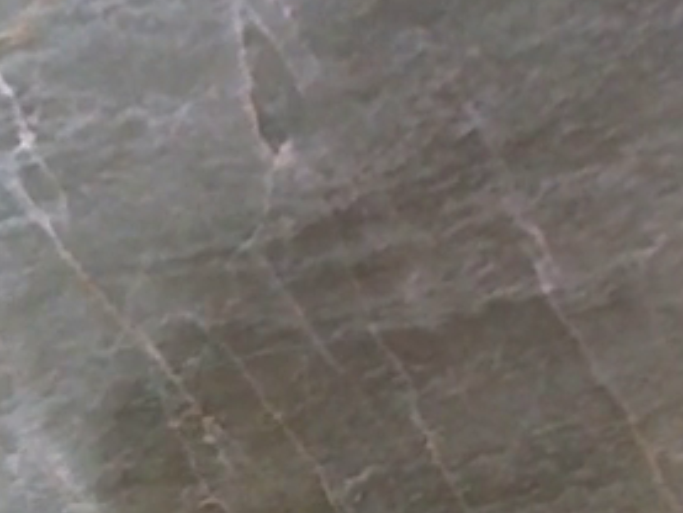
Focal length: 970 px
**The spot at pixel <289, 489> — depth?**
Roughly 87 mm.

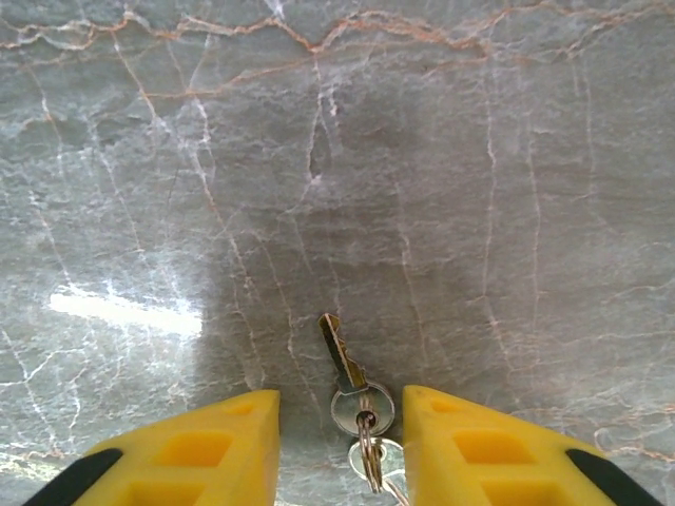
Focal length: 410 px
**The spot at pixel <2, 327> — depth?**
Roughly 87 mm.

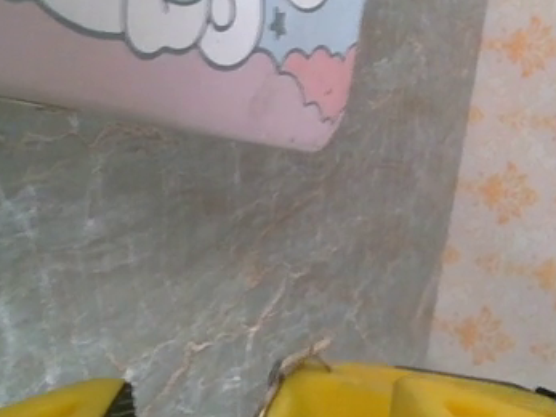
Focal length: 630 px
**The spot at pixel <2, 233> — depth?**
Roughly 160 mm.

